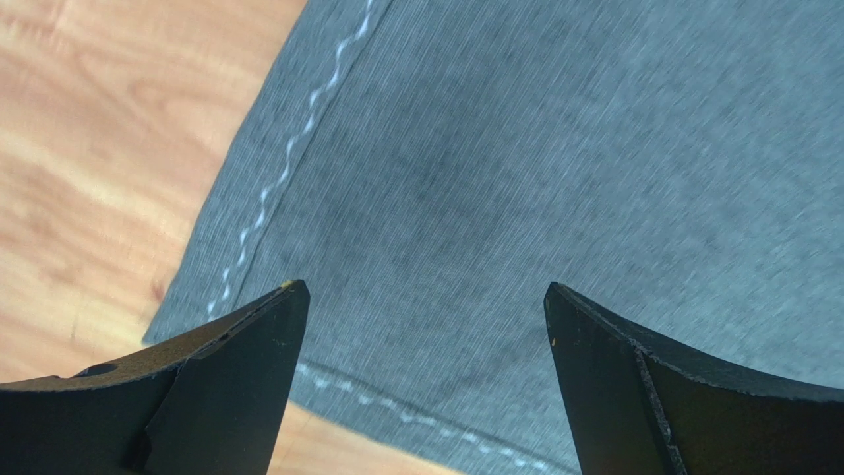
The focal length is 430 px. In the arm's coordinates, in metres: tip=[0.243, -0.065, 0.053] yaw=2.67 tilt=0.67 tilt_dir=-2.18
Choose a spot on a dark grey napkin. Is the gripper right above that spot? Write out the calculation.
Dark grey napkin: at (493, 147)
Going straight down, the gripper lands at: (415, 261)
Offset right in the picture ≈ 0.034 m
Offset up in the picture ≈ 0.051 m
Picture right, in the arm's axes = (cos(yaw), sin(yaw)) = (cos(2.67), sin(2.67)) = (-0.891, 0.454)
Picture up, in the arm's axes = (-sin(yaw), cos(yaw)) = (-0.454, -0.891)
Move = offset right × picture right + offset up × picture up = 0.034 × (-0.891, 0.454) + 0.051 × (-0.454, -0.891) = (-0.053, -0.030) m
New position = tip + move = (0.243, -0.065) + (-0.053, -0.030) = (0.190, -0.095) m
Distance to move = √((-0.053)² + (-0.030)²) = 0.061 m
Lined up (within 0.02 m)? 0.061 ≥ 0.02, so no
